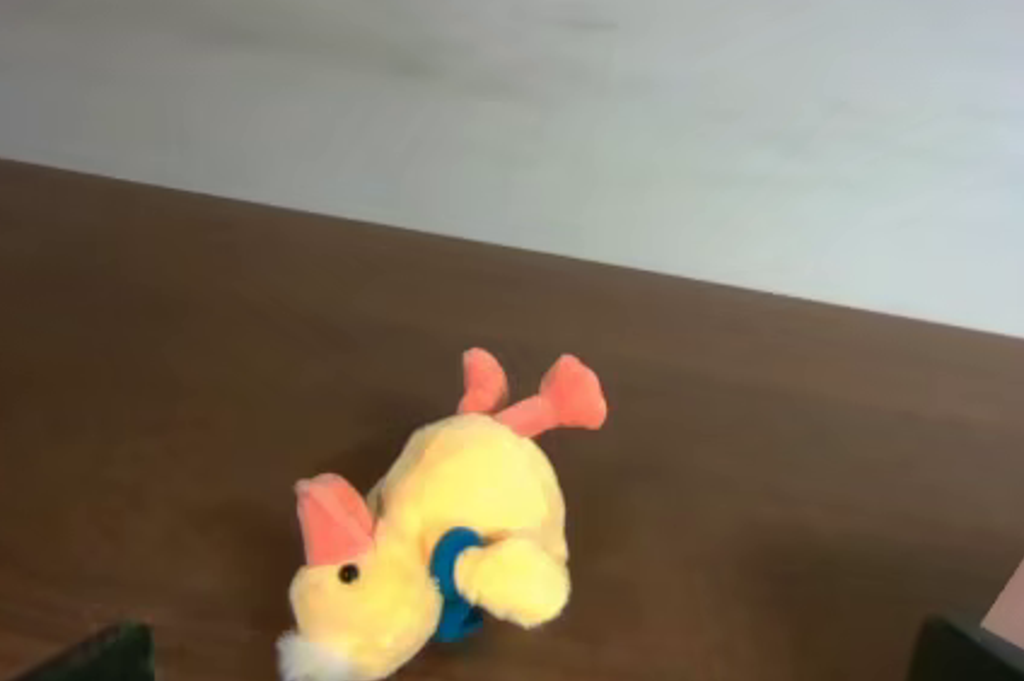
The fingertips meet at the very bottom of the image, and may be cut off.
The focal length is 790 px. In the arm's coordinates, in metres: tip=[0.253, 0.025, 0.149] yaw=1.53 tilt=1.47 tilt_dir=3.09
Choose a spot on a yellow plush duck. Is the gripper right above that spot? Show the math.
Yellow plush duck: pixel (435, 551)
Where the gripper would land: below the image
Gap right in the image ≈ -0.019 m
Gap up in the image ≈ 0.134 m
Image right, in the arm's axes = (cos(yaw), sin(yaw)) = (cos(1.53), sin(1.53)) = (0.041, 0.999)
Image up, in the arm's axes = (-sin(yaw), cos(yaw)) = (-0.999, 0.041)
Move = gap right * image right + gap up * image up = -0.019 * (0.041, 0.999) + 0.134 * (-0.999, 0.041) = (-0.135, -0.013) m
Target = tip + move = (0.253, 0.025) + (-0.135, -0.013) = (0.118, 0.012) m
Length of the move = sqrt((-0.135)^2 + (-0.013)^2) = 0.136 m
Lined up (within 0.02 m)? 0.136 >= 0.02, so no
